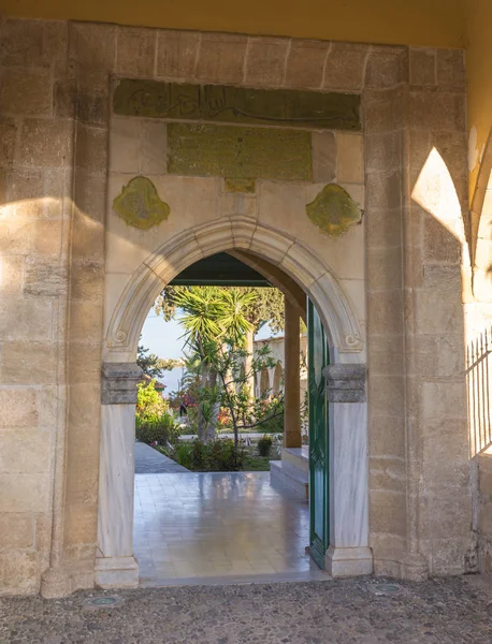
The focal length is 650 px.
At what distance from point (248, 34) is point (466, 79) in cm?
153

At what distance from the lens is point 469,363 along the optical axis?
4.35m

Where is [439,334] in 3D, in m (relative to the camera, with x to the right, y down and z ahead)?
(1.28, 0.08, 4.33)

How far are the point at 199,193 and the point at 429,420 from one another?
2134mm

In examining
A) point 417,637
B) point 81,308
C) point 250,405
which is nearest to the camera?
point 417,637

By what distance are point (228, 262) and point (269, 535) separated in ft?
13.7

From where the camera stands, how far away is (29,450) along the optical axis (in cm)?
392

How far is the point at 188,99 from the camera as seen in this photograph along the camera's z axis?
14.6 ft

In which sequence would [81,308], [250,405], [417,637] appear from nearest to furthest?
[417,637] → [81,308] → [250,405]

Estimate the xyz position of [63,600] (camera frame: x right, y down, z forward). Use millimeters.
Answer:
(-1048, 1604, 3768)

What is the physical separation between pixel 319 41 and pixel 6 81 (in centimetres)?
206

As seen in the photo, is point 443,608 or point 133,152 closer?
point 443,608

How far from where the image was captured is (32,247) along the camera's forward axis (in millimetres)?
4031

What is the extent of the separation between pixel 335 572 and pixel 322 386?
4.22 feet

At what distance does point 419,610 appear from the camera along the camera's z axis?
3639 mm

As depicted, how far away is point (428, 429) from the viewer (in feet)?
14.0

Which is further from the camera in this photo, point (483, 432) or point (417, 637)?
point (483, 432)

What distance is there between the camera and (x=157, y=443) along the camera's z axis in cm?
1300

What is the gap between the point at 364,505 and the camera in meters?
4.36

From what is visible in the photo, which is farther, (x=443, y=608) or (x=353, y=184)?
(x=353, y=184)

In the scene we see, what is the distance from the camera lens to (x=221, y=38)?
4.34 metres

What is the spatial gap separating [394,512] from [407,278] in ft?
5.07

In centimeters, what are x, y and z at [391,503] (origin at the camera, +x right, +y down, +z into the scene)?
(96, 120, 433)
